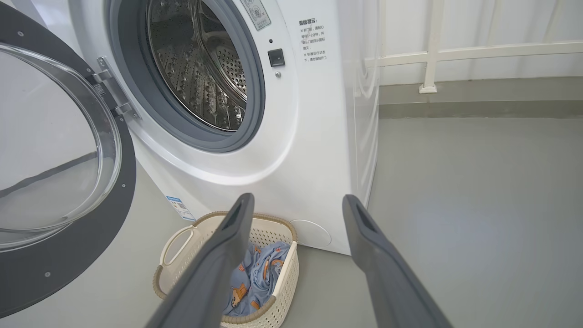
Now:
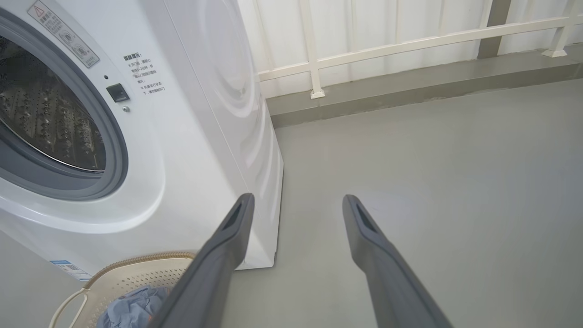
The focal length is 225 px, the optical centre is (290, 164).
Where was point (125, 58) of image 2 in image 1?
[299, 23]
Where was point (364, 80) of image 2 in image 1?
[487, 81]
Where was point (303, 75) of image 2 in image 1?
[414, 66]
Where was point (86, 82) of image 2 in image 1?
[251, 44]
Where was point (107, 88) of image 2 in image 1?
[268, 52]
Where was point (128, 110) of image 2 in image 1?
[280, 76]
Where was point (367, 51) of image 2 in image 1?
[502, 47]
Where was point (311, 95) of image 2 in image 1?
[420, 89]
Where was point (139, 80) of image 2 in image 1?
[305, 46]
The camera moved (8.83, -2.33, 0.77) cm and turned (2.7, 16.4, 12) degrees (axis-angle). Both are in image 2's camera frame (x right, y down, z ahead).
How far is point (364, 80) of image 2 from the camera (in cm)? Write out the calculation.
In image 1: (487, 81)
Lens distortion: too large to triangulate
Depth by eye ≈ 115.4 cm
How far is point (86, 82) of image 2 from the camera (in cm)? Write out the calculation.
In image 1: (251, 44)
Lens distortion: too large to triangulate
Depth by eye ≈ 27.8 cm
